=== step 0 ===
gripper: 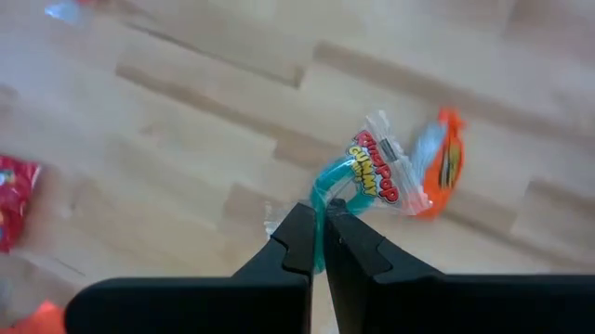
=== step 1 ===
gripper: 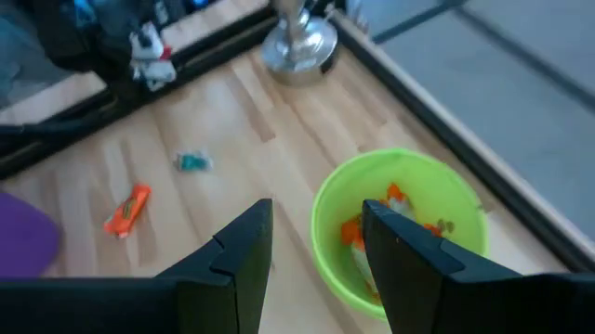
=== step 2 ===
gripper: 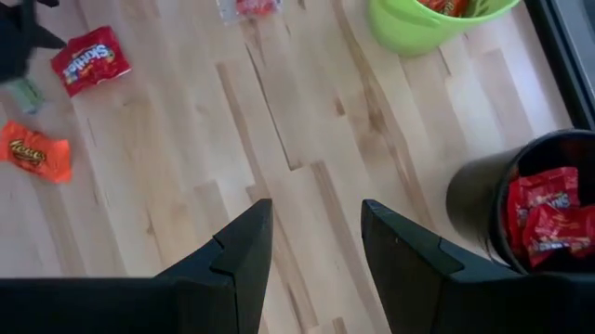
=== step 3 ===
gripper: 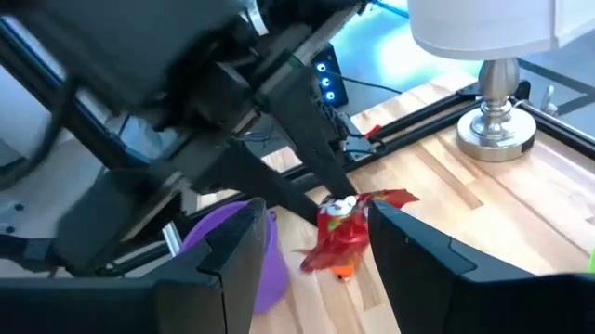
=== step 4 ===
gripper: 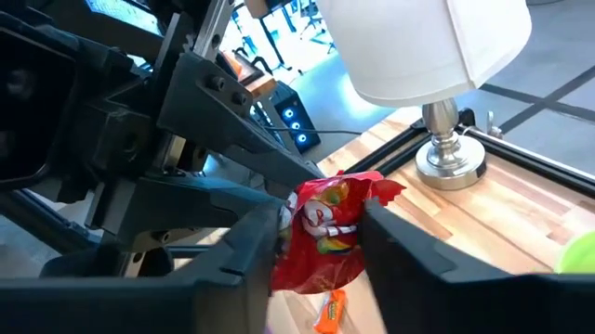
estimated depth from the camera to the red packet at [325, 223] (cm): 9.9
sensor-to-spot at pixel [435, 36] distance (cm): 34.5
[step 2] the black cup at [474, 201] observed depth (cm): 29.9
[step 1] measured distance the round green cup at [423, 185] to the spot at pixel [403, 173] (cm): 2.3
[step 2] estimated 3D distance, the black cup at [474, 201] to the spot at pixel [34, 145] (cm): 47.6
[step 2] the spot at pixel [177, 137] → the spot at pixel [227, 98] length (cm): 7.6
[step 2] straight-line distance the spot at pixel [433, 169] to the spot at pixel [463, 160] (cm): 4.0
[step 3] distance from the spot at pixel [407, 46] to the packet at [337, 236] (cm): 273.5
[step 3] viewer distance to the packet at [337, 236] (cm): 13.1
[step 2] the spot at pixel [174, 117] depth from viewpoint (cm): 36.4
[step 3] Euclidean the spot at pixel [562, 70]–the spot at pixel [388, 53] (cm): 116.8
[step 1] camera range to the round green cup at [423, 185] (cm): 30.6
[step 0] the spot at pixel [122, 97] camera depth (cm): 25.6
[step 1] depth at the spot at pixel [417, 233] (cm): 7.7
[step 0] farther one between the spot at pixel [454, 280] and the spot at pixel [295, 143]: spot at pixel [295, 143]
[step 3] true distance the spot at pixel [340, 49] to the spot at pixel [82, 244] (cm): 308.9
